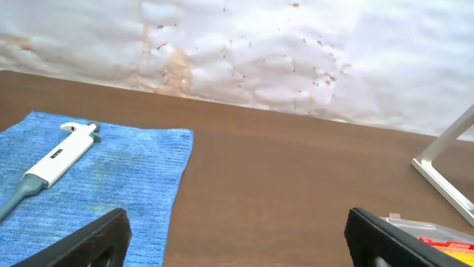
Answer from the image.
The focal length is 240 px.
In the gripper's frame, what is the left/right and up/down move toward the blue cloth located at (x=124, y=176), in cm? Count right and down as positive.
-16.6, 13.1
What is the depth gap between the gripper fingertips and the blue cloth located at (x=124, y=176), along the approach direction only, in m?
0.196
